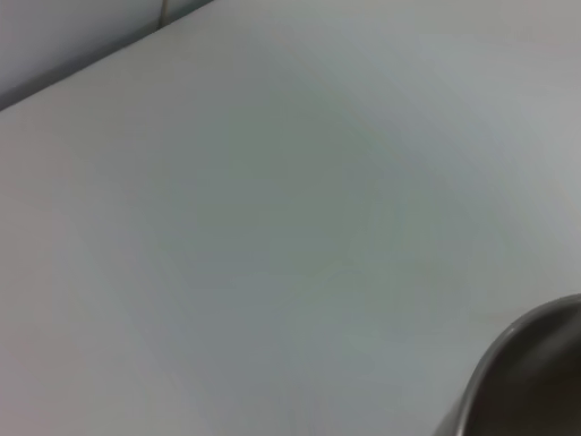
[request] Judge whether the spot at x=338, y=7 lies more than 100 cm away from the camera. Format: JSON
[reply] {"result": false}
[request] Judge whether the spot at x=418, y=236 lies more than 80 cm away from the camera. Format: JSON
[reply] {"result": false}
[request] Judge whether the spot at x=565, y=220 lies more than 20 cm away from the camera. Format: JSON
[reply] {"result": true}
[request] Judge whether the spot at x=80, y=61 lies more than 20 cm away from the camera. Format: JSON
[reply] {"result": true}
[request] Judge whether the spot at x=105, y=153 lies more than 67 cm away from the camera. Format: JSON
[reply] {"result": false}
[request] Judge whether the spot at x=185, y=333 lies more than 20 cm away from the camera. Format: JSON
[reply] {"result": true}
